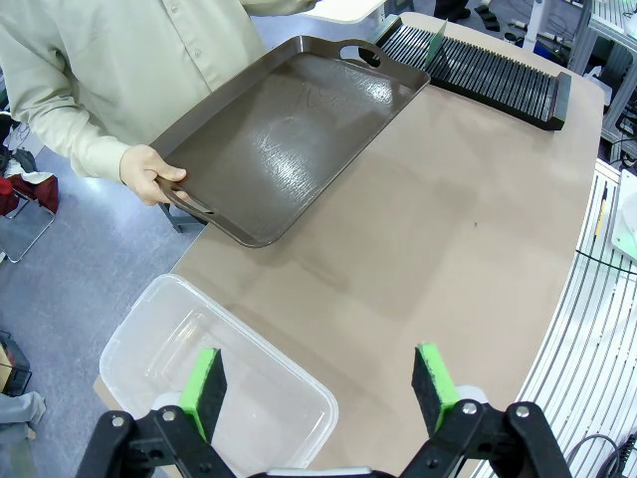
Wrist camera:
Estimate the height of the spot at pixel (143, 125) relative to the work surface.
Around 14.7 cm
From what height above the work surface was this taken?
Around 53.0 cm
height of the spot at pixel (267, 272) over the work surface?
Around 0.0 cm
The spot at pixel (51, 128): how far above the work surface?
Around 26.0 cm
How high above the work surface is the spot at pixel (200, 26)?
Around 25.6 cm
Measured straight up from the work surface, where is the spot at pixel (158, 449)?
Around 43.8 cm
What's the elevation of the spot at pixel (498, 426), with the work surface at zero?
Around 41.9 cm
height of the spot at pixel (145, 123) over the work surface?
Around 15.0 cm
